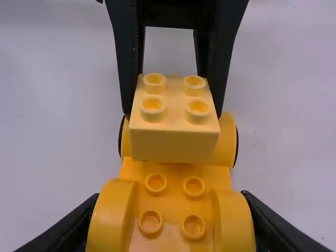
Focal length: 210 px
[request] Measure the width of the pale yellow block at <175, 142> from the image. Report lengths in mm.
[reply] Around 34 millimetres, I'd say.
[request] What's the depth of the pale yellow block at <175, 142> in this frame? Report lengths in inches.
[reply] I'd estimate 3.1 inches.
